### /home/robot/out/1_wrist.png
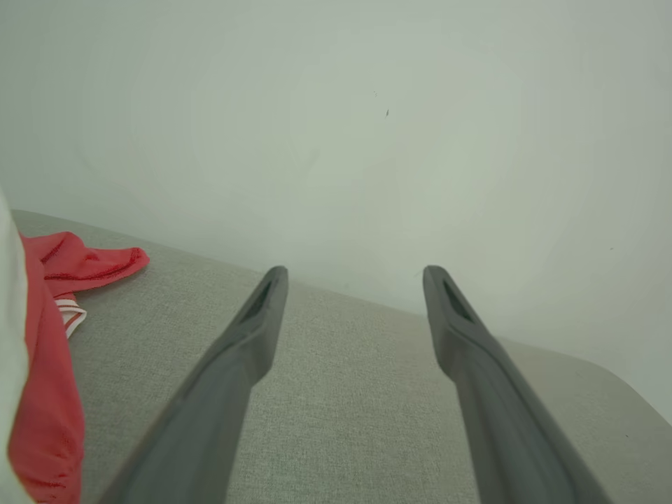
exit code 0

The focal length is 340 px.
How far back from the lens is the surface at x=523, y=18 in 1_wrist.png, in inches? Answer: 18.2 inches.
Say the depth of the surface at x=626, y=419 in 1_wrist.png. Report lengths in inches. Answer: 17.0 inches.
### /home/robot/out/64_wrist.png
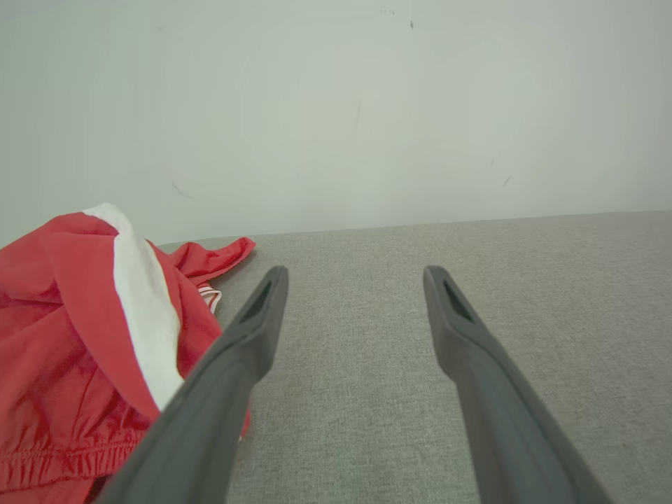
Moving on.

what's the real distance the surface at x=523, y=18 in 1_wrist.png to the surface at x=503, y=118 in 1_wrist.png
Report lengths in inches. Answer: 5.5 inches.
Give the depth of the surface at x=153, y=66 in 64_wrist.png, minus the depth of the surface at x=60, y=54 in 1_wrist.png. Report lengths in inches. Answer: 2.5 inches.
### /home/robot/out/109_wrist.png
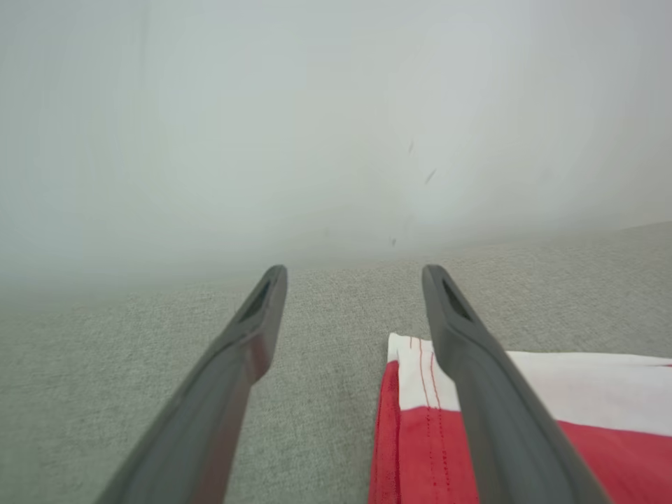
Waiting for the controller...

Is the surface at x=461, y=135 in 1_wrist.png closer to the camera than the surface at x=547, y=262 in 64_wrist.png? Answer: No.
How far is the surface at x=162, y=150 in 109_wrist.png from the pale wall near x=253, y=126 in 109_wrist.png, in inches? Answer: 3.0 inches.
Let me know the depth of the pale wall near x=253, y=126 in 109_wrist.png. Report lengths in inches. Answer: 11.3 inches.
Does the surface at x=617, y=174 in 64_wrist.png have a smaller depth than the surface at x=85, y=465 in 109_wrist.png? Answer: No.
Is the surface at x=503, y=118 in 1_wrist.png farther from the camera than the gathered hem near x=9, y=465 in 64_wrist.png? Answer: Yes.
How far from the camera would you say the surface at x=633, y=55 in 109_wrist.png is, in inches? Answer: 13.3 inches.
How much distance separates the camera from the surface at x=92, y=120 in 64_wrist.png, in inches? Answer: 20.6 inches.
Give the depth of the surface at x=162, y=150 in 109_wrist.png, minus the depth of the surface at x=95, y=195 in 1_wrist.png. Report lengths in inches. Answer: -8.9 inches.
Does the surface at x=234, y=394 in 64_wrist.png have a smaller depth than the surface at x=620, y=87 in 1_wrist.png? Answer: Yes.
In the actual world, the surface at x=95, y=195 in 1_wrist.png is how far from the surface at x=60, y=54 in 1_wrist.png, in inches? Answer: 7.4 inches.
